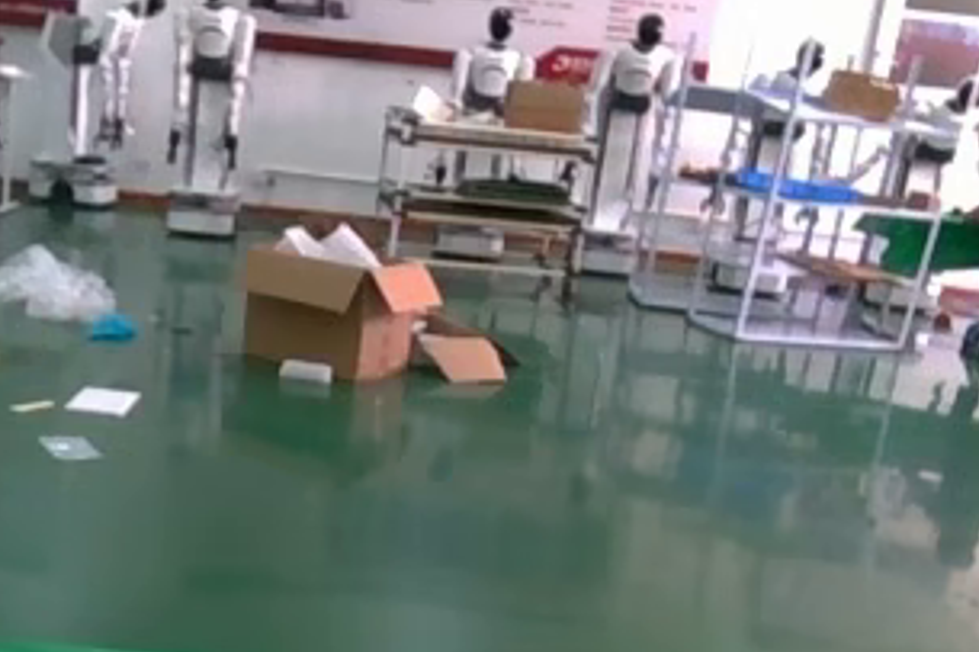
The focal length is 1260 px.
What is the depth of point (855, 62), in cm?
671.6
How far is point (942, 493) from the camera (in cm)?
426.8
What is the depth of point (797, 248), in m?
6.303
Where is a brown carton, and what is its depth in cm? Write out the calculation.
Location: (316, 309)
Edges: (246, 307), (412, 325)
Size in pixels = √((412 - 246)² + (325 - 307)²) = 167 px
Physical size ≈ 57.2 cm
Depth = focal length × physical size / size in pixels = 1260 × 57.2 / 167 = 431.6 cm
